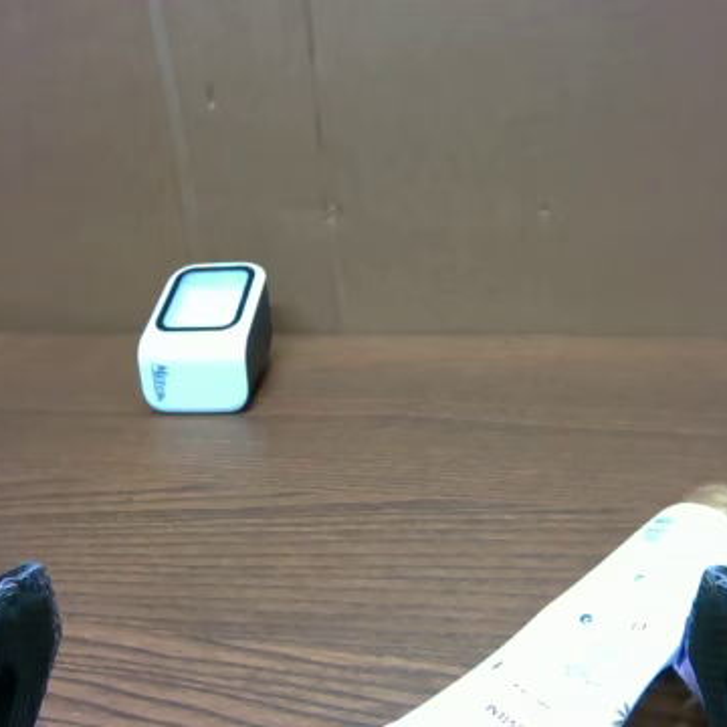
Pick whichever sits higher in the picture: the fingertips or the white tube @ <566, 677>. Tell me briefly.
The fingertips are higher in the picture.
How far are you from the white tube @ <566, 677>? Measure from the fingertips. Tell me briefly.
Measured at the fingertips, my distance to the white tube @ <566, 677> is 18.8 centimeters.
